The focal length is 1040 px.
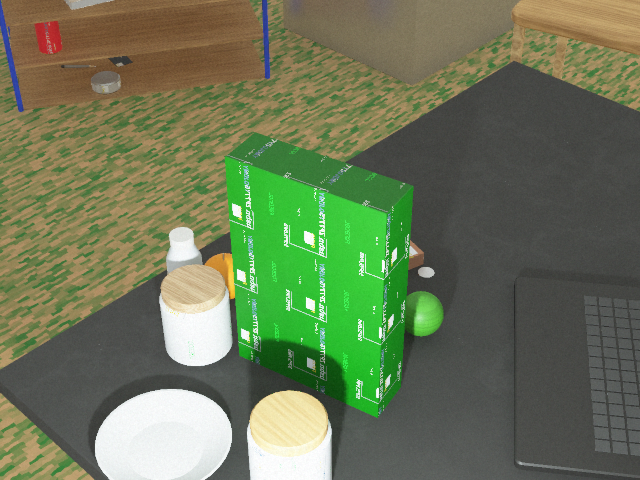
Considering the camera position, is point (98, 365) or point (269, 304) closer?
point (269, 304)

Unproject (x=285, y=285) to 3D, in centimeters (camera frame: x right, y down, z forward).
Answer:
(-3.9, 5.1, 117.0)

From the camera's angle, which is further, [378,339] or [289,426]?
[378,339]

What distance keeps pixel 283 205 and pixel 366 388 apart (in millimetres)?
245

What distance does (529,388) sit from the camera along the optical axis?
1231 mm

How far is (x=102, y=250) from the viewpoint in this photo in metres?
2.487

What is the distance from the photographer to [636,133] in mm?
1690

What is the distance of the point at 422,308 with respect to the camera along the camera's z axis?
1.283m

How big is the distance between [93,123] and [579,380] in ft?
6.587

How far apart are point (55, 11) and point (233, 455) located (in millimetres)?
2036

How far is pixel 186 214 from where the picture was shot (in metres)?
2.598

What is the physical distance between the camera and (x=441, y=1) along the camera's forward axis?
9.869 feet

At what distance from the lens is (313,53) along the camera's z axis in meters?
3.254

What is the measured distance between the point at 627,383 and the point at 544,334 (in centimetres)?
12.0

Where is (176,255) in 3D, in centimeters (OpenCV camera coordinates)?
(-17.8, 1.9, 128.6)

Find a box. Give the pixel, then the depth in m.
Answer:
(319, 269), 1.124 m

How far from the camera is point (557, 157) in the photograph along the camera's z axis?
163.6 cm

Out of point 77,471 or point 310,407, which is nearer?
point 310,407

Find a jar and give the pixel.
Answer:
(289,438)
